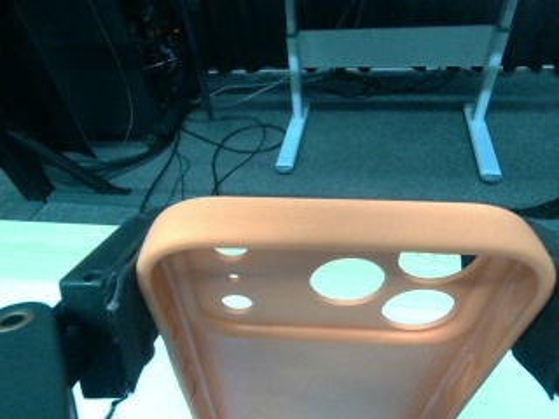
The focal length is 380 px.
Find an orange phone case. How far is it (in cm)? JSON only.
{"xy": [301, 353], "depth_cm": 9.3}
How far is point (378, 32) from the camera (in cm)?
141.7
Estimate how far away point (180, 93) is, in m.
1.778
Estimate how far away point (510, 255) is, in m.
0.065
